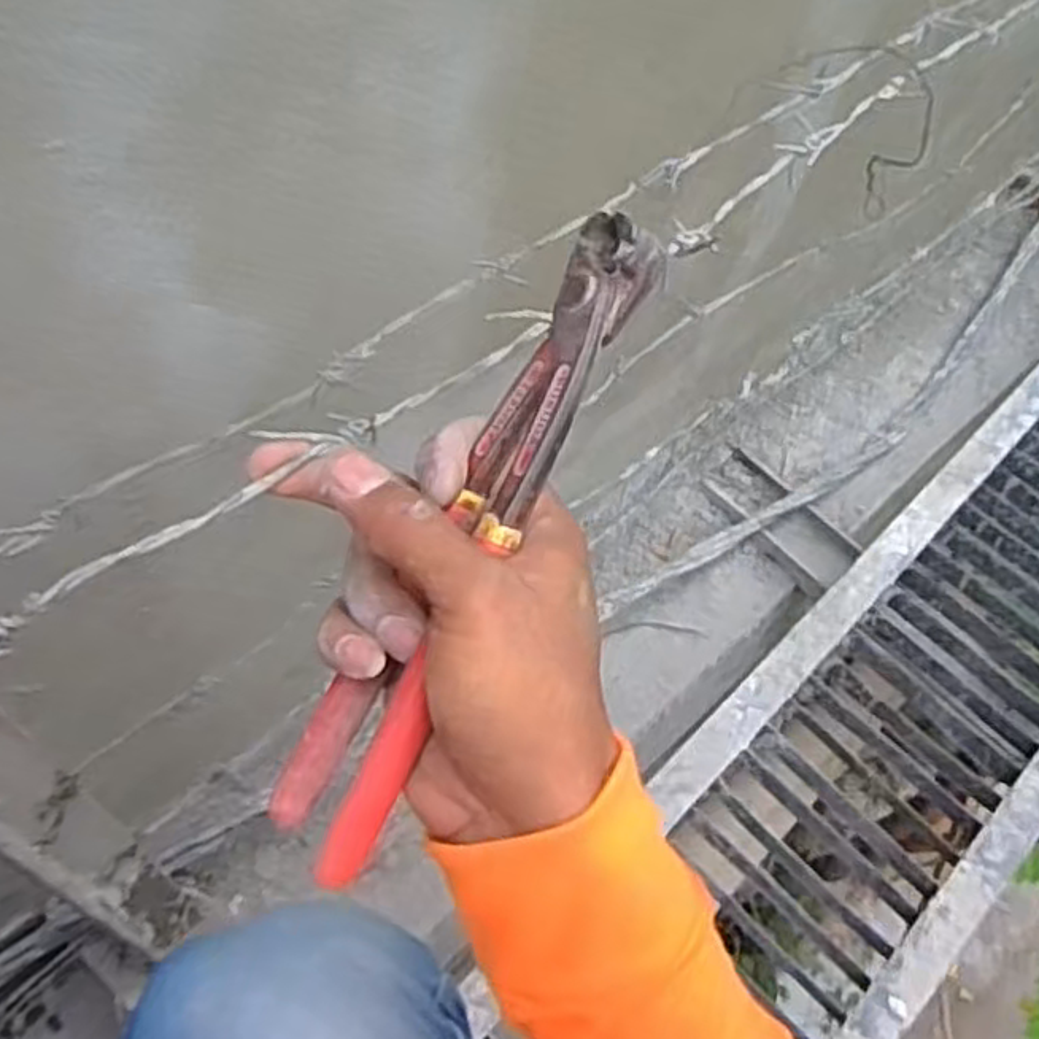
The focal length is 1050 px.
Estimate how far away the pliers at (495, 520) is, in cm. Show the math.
Opposite edges: (634, 224), (315, 883)
True span across the view: about 22.9 cm
Span in the image = sqrt((634 - 315)^2 + (883 - 224)^2) = 732 px
Depth = focal length * true span / span in the image = 1050 * 22.9 / 732 = 32.8 cm
